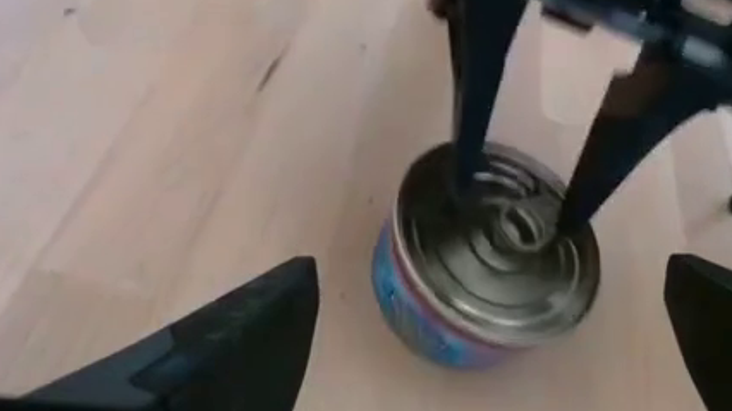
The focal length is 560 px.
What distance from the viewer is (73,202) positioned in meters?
0.220

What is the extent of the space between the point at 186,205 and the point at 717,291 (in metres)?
0.194

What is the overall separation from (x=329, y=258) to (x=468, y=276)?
0.063 metres

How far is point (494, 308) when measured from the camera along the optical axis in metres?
0.193

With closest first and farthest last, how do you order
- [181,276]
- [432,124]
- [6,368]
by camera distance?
[6,368] → [181,276] → [432,124]

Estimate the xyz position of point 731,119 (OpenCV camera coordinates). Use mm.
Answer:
(262, -62, 371)

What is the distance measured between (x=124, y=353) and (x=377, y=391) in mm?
151

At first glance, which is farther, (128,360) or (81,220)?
(81,220)

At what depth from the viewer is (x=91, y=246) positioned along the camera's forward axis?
0.212 metres

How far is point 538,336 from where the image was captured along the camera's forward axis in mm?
190

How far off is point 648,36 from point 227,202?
0.566ft

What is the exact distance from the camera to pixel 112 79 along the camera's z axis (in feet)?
0.827

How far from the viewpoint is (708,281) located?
0.282ft

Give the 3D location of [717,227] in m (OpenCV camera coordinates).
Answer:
(0.208, 0.013, 0.308)

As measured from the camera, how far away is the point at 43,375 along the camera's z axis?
188 mm

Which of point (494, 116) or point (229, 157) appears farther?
point (494, 116)

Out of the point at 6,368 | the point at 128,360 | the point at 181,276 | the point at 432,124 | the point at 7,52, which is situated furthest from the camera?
the point at 432,124

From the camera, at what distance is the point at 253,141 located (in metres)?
0.254

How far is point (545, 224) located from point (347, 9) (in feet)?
0.578

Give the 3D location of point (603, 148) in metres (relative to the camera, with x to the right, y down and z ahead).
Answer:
(0.089, -0.021, 0.200)

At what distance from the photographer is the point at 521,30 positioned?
0.353 meters

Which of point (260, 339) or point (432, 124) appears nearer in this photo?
point (260, 339)

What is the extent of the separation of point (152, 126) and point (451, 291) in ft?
0.472
